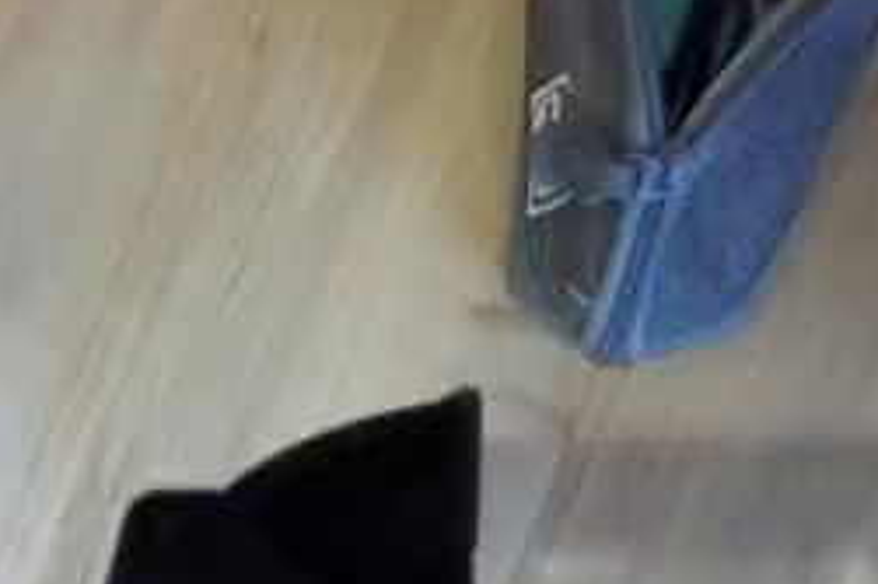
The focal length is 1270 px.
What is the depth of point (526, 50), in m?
0.38
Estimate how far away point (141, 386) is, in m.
0.41
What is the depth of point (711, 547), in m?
0.39
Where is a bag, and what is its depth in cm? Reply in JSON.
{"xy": [725, 85], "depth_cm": 30.7}
